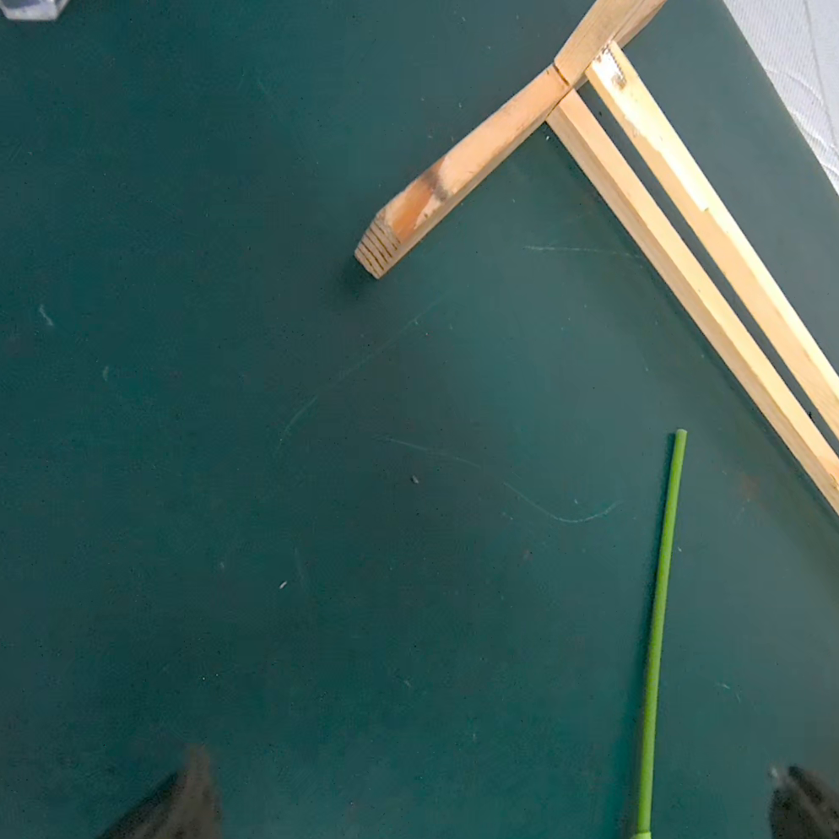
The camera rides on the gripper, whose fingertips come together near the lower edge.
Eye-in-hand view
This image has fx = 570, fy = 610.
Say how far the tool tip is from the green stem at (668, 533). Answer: Approx. 17.6 cm.
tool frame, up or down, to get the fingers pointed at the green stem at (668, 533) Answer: Down.
